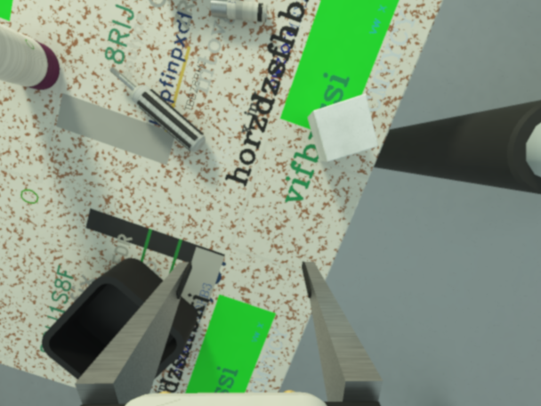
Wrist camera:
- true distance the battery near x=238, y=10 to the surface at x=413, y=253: 981mm
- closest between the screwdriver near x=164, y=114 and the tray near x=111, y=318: the screwdriver
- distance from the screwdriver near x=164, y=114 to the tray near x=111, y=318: 238mm
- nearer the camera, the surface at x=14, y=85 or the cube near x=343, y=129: the cube near x=343, y=129
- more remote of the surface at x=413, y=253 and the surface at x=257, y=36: the surface at x=413, y=253
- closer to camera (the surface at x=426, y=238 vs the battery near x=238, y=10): the battery near x=238, y=10
